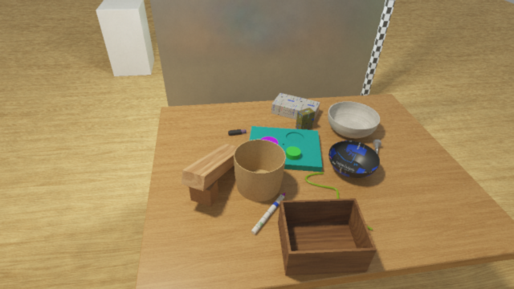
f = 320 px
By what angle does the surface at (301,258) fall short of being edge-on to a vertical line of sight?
0°.
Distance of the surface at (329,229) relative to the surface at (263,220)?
14.9 centimeters.
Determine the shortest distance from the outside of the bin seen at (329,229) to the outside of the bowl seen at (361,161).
11.4 centimeters.
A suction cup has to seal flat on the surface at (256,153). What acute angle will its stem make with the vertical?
88°.
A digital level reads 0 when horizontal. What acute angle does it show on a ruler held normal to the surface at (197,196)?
0°.
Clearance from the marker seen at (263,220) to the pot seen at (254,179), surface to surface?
1.0 centimeters.
